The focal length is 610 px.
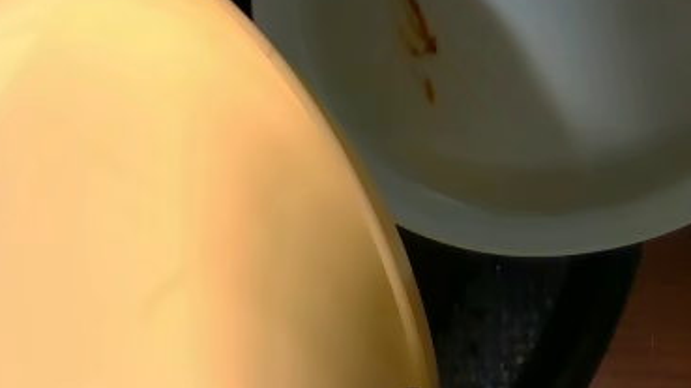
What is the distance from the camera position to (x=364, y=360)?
0.105 m

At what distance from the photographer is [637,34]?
0.179 m

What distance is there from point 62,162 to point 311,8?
0.315 feet

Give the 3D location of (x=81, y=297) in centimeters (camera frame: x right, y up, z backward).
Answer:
(-5.8, -2.3, -14.4)

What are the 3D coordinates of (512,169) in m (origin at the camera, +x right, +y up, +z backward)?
(0.052, 0.008, -0.184)

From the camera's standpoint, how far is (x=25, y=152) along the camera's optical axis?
149 millimetres

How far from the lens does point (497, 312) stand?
7.39 inches

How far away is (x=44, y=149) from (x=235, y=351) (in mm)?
65

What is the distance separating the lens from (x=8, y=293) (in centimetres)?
15.6

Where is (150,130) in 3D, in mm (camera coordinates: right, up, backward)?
(-38, 12, -128)

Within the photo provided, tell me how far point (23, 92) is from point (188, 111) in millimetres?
47

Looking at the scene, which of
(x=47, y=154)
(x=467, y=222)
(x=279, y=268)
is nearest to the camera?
(x=279, y=268)

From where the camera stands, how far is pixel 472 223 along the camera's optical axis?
17.2 centimetres

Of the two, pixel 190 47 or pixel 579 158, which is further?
pixel 579 158

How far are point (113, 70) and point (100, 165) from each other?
0.067ft

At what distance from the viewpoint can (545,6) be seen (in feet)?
0.620

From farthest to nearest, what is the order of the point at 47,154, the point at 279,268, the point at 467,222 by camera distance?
the point at 467,222 → the point at 47,154 → the point at 279,268

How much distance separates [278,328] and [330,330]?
0.012 m

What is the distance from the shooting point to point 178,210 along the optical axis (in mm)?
126

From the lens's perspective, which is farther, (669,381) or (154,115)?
(669,381)

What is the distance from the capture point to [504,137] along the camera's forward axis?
187 millimetres

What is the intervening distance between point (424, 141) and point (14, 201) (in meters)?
0.110

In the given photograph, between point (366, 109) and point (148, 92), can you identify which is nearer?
point (148, 92)
